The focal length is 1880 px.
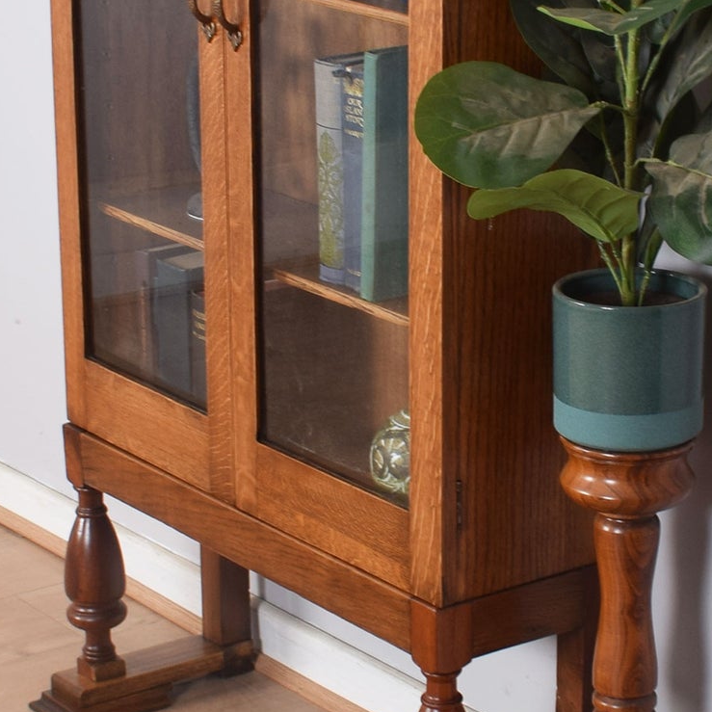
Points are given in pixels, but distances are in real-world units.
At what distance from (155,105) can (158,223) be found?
5.7 inches

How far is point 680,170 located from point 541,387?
317 millimetres

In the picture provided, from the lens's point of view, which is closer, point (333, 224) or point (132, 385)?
point (333, 224)

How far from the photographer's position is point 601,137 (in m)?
1.83

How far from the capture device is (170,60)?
87.0 inches

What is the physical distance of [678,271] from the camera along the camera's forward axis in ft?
6.57

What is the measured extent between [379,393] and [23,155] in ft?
4.15

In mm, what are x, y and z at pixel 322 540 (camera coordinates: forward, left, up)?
(2091, 38, -205)

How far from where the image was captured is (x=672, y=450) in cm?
189

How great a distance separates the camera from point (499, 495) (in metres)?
1.95

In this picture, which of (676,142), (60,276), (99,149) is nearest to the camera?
(676,142)

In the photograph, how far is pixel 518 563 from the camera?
200cm

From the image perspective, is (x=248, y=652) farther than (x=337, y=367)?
Yes

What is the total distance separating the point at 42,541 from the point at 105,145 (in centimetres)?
103

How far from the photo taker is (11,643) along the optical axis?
284 cm

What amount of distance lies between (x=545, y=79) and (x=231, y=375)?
21.1 inches

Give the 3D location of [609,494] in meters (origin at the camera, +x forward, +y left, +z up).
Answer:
(1.88, -0.25, -0.14)

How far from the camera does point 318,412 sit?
2.09 metres

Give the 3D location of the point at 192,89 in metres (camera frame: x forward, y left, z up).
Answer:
(2.16, 0.19, 0.31)

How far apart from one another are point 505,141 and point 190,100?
0.55 m

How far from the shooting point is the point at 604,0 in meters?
1.73

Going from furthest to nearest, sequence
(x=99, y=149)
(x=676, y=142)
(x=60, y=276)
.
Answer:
1. (x=60, y=276)
2. (x=99, y=149)
3. (x=676, y=142)

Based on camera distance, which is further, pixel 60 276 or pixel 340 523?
pixel 60 276
